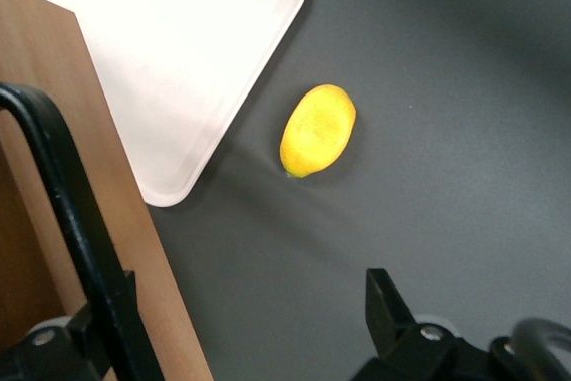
Prompt: Could you tell me the side and height adjustment to line the gripper up with the thin black bar handle @ (57, 173)? Round it. Reply in plain English.
Response: 2 inches to the left and 2 inches up to line up with the thin black bar handle @ (57, 173).

Prompt: Is the beige tray @ (149, 22) less than 5 inches from where the fingers end? Answer yes or no.
Response: No.

Prompt: How far left or right, up or down, and forward or back must the fingertips move to reach the yellow lemon @ (317, 130)? Round it. Reply in plain English.
Response: 2 inches to the right, 2 inches up and 7 inches forward in the gripper frame.

Prompt: Report the depth value at the thin black bar handle @ (57, 173). Round it. Tell me briefly.
Response: The thin black bar handle @ (57, 173) sits about 4 inches away.

